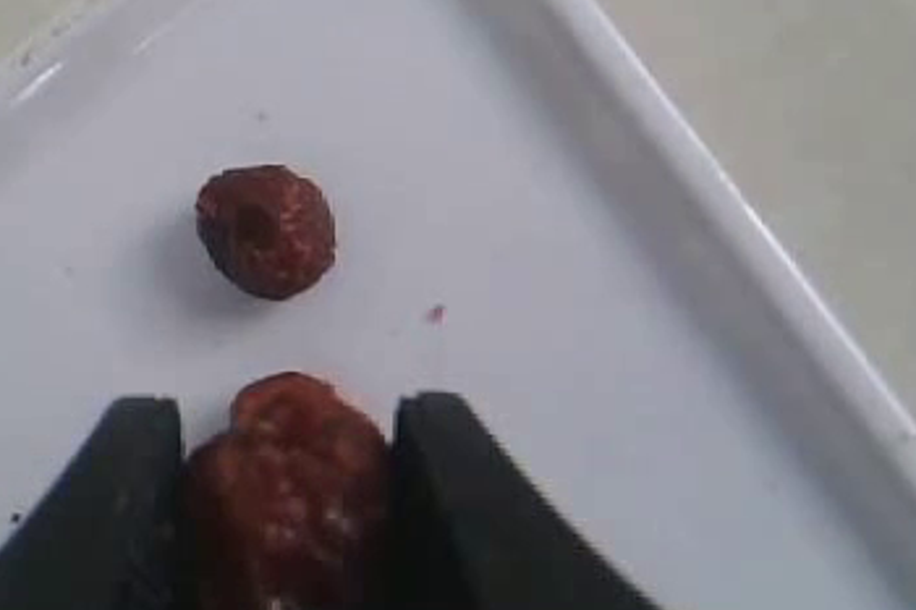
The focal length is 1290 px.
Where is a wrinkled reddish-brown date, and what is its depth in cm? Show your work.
Pixel: (289, 490)
Opposite edges: (187, 548), (389, 545)
Span in pixels = √((389 − 187)² + (548 − 545)²) = 202 px
Actual span ≈ 1.6 cm
Depth = focal length × actual span ÷ span in pixels = 1290 × 1.6 ÷ 202 = 10.2 cm
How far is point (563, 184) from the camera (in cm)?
23.4
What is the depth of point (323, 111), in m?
0.249
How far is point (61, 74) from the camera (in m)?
0.264
